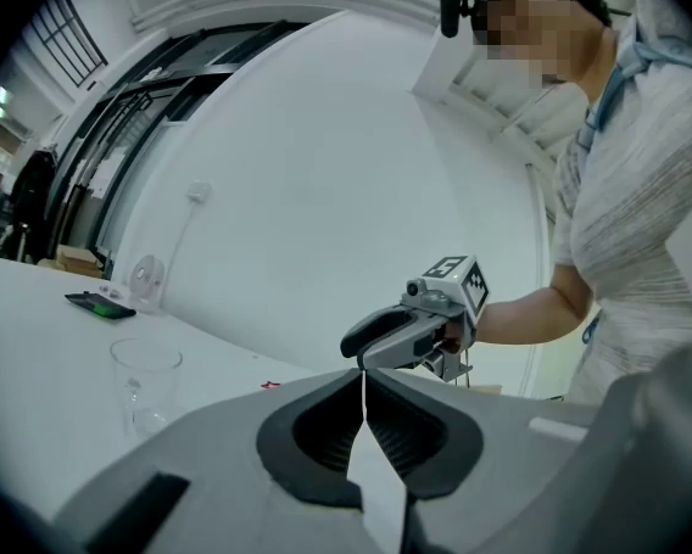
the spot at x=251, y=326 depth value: 63.5 centimeters
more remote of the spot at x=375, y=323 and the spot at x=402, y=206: the spot at x=402, y=206
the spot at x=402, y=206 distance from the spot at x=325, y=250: 39.4 centimeters
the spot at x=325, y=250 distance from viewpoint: 70.1 centimeters
